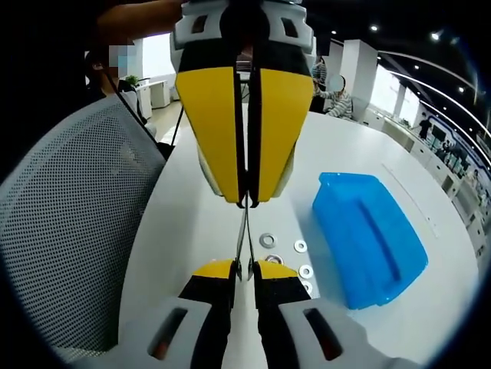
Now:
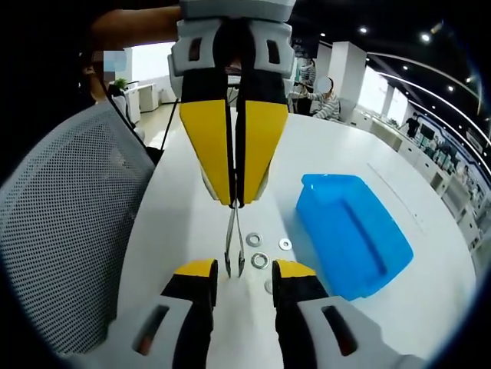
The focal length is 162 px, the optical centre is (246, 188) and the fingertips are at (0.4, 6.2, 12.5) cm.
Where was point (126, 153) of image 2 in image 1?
[136, 147]
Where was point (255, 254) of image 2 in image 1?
[269, 256]
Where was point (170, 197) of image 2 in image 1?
[180, 193]
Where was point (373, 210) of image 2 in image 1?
[389, 212]
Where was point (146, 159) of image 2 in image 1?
[156, 154]
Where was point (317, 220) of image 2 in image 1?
[334, 221]
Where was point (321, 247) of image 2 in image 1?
[338, 251]
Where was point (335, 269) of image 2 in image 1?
[351, 274]
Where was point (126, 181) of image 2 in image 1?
[136, 176]
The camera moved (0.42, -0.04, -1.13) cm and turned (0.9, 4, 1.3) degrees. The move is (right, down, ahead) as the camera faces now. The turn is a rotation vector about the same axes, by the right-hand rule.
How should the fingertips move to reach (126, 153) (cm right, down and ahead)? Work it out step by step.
Same point in image 1: (136, 147)
Lens distortion: too large to triangulate
Depth by eye ≈ 20.9 cm
Right of the camera ≈ -19.7 cm
Down from the camera ≈ -5.7 cm
Offset = (right, down, depth) - fingertips = (-19.7, -5.7, 20.9) - (0.4, 6.2, 12.5) = (-20.1, -11.9, 8.4) cm
Between the fingers? no
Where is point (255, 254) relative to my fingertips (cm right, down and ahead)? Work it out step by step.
Same point in image 1: (269, 256)
Lens distortion: small
Corrected for the turn = (269, 256) rotated by (-0.9, -4, -1.3) degrees = (259, 258)
Shift in x = 259 - 255 = 4 px, too small to triangulate
Depth by eye ≈ 16.8 cm
Right of the camera ≈ 1.0 cm
Down from the camera ≈ 7.3 cm
Offset = (right, down, depth) - fingertips = (1.0, 7.3, 16.8) - (0.4, 6.2, 12.5) = (0.6, 1.1, 4.3) cm
Between the fingers? no
